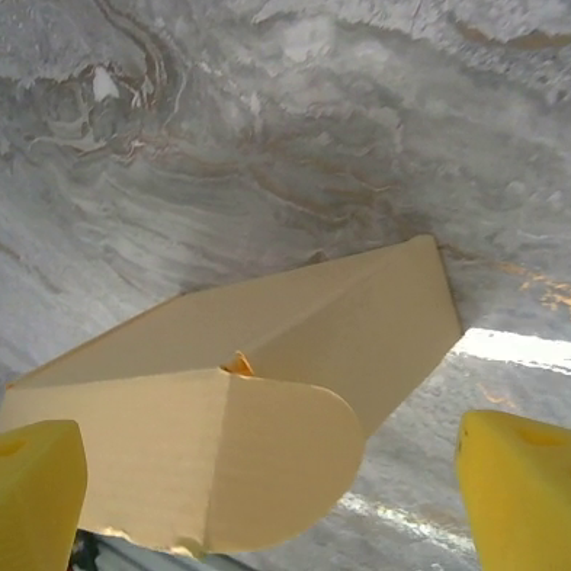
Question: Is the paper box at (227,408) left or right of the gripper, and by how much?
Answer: 9mm to the left

